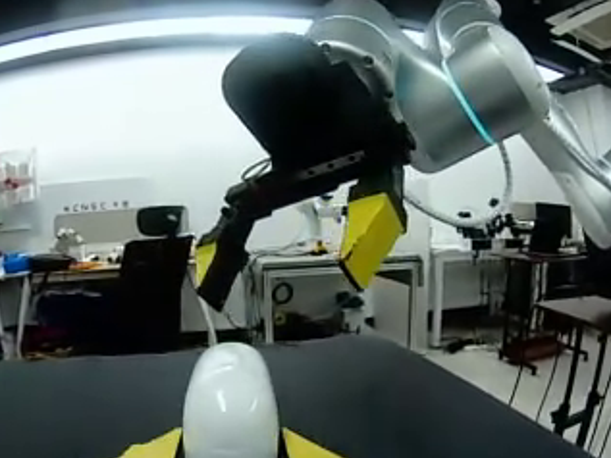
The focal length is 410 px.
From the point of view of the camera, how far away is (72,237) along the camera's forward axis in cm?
266.9

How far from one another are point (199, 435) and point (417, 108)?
14.21 inches

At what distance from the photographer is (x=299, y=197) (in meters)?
0.27

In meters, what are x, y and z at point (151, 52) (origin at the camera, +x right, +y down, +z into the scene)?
(-1.188, -1.483, 2.942)

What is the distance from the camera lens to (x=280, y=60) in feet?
0.75

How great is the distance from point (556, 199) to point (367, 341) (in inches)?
160.62

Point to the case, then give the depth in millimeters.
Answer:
(232,441), 76 millimeters

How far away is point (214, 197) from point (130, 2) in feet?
5.46

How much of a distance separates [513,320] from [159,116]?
130.81 inches

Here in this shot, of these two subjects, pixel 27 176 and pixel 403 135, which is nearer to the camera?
pixel 403 135

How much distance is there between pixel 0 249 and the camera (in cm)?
257.5

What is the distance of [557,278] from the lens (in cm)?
317.9

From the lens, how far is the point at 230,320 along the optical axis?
3094mm

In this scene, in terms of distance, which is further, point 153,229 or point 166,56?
point 166,56

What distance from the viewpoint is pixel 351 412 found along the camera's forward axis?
40.4cm

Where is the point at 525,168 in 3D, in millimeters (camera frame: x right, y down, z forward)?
(2239, -665, 3677)

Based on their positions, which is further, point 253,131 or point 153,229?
point 153,229

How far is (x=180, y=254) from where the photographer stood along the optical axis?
6.689ft
